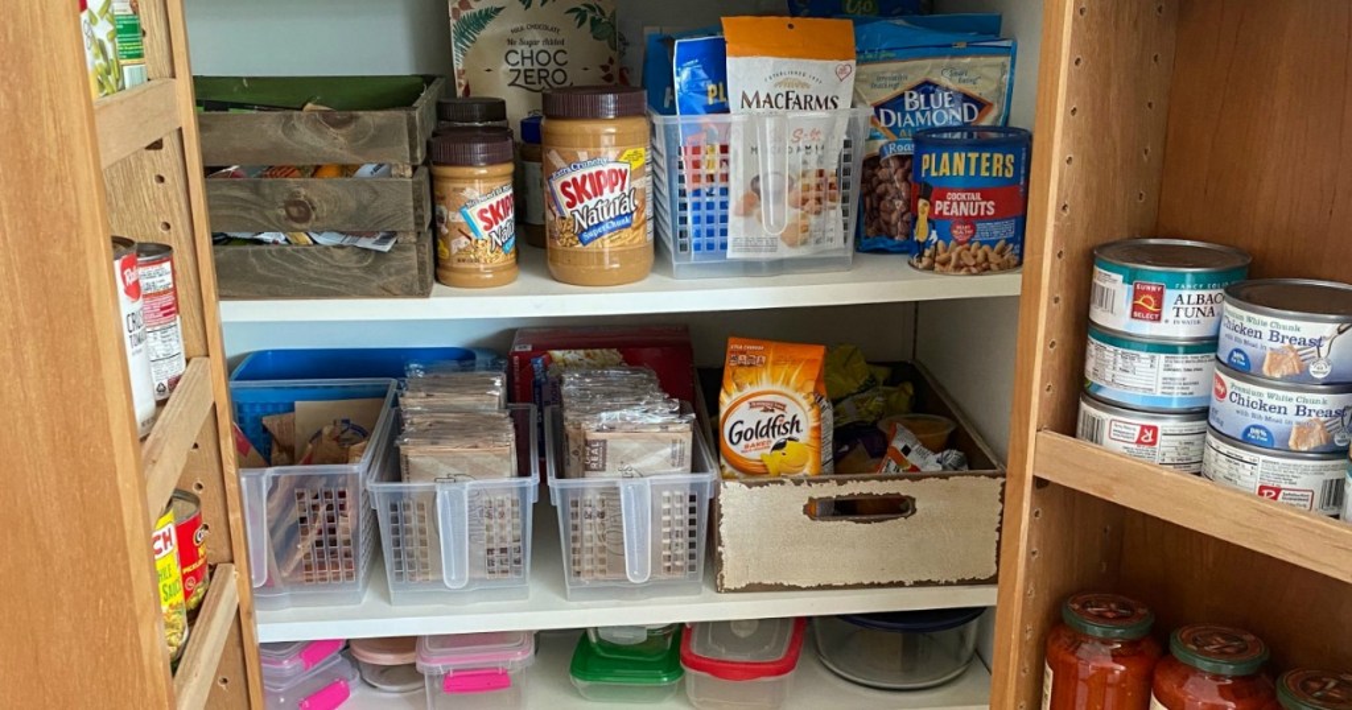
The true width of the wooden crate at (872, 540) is 0.3 m.
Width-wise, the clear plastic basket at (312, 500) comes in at 0.1 m.
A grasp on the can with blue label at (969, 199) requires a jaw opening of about 0.1 m.
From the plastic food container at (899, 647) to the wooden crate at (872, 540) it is 0.2 m.
